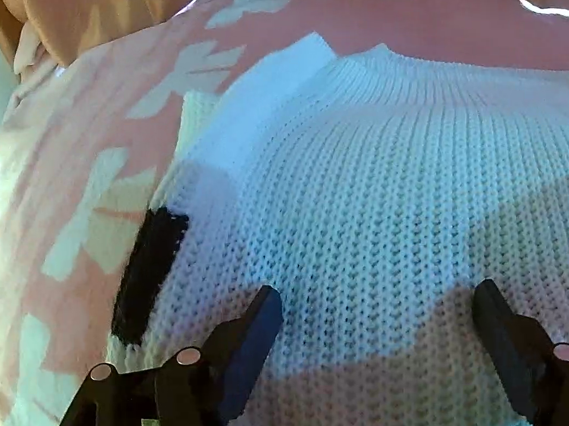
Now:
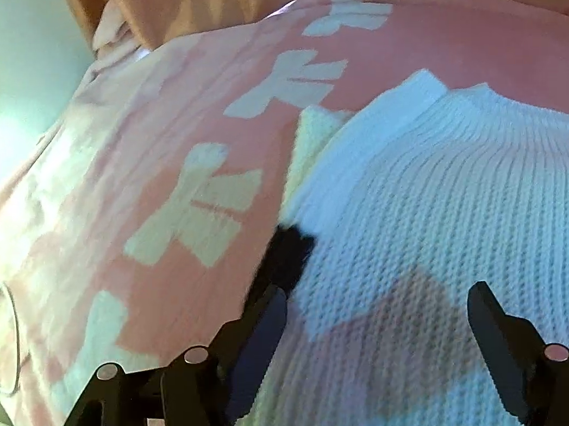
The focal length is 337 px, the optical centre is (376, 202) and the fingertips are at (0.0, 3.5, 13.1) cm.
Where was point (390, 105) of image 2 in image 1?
[271, 73]
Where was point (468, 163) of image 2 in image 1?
[352, 127]
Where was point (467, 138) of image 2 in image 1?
[356, 100]
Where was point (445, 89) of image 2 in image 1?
[335, 54]
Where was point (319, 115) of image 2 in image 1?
[199, 94]
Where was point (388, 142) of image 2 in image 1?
[268, 114]
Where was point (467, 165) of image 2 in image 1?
[351, 129]
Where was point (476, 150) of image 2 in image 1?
[365, 112]
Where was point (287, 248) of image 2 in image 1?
[155, 232]
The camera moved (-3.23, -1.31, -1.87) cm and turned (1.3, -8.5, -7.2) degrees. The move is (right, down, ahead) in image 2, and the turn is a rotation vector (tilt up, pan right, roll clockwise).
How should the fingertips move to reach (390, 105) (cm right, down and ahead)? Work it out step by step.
Match in image 1: (271, 73)
Lens distortion: too large to triangulate
Depth by eye ~ 20.5 cm
Right of the camera ~ 0.9 cm
Down from the camera ~ -6.1 cm
Offset = (right, down, depth) - fingertips = (0.9, -6.1, 20.5) - (0.0, 3.5, 13.1) = (0.9, -9.6, 7.4) cm
Between the fingers? no
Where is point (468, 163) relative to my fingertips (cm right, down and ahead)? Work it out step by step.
Match in image 1: (352, 127)
Lens distortion: small
Corrected for the turn = (352, 127) rotated by (-1.3, 8.5, 7.2) degrees = (411, 136)
Parallax in x = 411 - 468 = -57 px
Pixels from centre = 411 - 376 = 35 px
Depth = (focal length * move right - pixels from centre * move ahead) / parallax = (337 * (-3.23) - 35 * (-1.87)) / (-57) = (-1088.51 - (-65.45)) / (-57) = -1023.06 / (-57) = 17.9 cm
Right of the camera ~ 5.0 cm
Down from the camera ~ -2.2 cm
Offset = (right, down, depth) - fingertips = (5.0, -2.2, 17.9) - (0.0, 3.5, 13.1) = (5.0, -5.7, 4.8) cm
Between the fingers? no
